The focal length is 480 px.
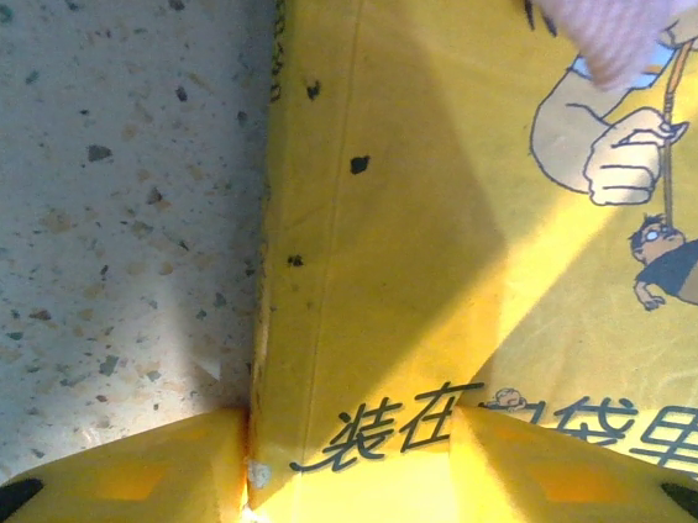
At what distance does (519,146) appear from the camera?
7.0 cm

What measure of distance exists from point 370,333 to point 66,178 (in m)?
0.049

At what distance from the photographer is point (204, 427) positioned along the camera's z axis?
8.0 centimetres

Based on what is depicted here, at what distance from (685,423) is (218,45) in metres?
0.114

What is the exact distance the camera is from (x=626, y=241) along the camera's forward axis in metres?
0.080

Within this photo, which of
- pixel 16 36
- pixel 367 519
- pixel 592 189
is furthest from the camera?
pixel 367 519

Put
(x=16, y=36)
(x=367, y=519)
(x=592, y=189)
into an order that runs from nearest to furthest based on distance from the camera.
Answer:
(x=16, y=36) < (x=592, y=189) < (x=367, y=519)

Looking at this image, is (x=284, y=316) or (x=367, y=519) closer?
(x=284, y=316)

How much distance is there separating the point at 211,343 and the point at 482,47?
61 millimetres

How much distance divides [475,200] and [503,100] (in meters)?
0.015

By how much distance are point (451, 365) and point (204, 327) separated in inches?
1.70

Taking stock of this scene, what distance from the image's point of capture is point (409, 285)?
0.076 meters

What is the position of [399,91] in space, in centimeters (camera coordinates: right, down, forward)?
(0.7, -2.2, 6.3)

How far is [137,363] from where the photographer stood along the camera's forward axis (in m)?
0.079

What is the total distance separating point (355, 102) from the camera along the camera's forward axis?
62 millimetres

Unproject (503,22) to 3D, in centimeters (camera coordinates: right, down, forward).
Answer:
(2.0, -3.1, 6.1)

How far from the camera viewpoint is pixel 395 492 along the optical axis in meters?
0.097

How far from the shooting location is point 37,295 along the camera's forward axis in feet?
0.226

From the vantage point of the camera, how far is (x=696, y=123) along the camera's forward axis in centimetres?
7.1

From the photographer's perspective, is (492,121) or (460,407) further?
(460,407)

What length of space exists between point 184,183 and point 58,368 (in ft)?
0.120

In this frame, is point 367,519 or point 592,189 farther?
point 367,519

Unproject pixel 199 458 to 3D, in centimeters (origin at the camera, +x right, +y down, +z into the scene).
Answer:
(-2.2, 2.9, 7.0)
